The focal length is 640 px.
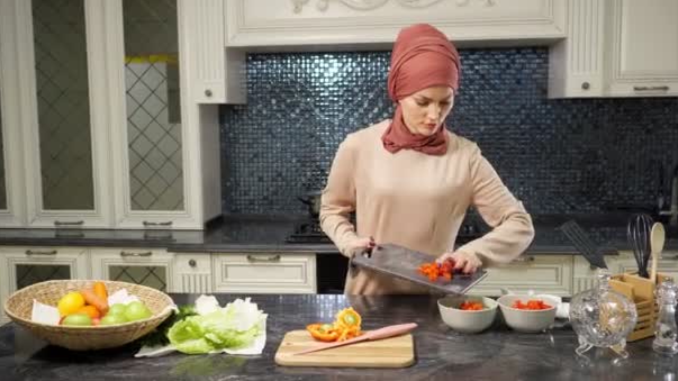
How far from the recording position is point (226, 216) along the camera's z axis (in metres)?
3.47

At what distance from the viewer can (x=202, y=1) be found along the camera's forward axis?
296 centimetres

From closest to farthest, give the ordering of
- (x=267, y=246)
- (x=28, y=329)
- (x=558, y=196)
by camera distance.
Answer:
(x=28, y=329) → (x=267, y=246) → (x=558, y=196)

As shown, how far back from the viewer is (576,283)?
8.92ft

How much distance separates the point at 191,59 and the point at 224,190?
0.79 meters

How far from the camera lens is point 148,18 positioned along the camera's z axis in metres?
3.02

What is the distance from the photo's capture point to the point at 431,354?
4.50ft

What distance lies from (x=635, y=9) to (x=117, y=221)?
2593mm

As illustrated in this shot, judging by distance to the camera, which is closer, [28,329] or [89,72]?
[28,329]

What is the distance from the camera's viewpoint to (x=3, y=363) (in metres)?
1.35

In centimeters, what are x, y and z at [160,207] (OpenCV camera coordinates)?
(-87, 8, 310)

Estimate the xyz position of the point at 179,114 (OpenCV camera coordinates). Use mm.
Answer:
(-761, -364, 3048)

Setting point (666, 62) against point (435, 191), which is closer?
point (435, 191)

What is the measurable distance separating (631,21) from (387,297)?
1861mm

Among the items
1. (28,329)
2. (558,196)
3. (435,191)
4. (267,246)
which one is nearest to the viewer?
(28,329)

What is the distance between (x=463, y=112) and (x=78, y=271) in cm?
204

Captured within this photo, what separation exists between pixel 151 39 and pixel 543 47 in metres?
1.93

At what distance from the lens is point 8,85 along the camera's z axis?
3.11 m

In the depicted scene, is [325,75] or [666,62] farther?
[325,75]

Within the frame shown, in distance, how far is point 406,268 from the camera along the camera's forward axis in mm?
1654

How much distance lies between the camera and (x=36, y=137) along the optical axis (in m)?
3.13

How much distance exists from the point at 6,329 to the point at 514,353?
3.97ft

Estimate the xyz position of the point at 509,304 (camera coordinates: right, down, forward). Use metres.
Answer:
(0.42, 0.28, 1.56)
